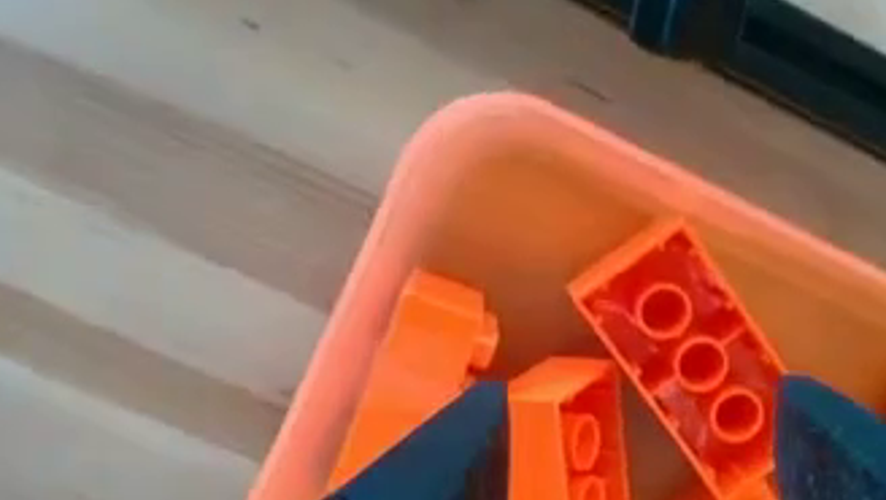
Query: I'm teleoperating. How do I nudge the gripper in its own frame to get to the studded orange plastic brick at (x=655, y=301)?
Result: right by 1.0 centimetres, then down by 2.7 centimetres, then forward by 9.9 centimetres
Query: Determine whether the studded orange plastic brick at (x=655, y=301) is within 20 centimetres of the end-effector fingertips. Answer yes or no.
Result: yes
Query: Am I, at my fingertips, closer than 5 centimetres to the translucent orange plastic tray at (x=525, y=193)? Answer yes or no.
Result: no
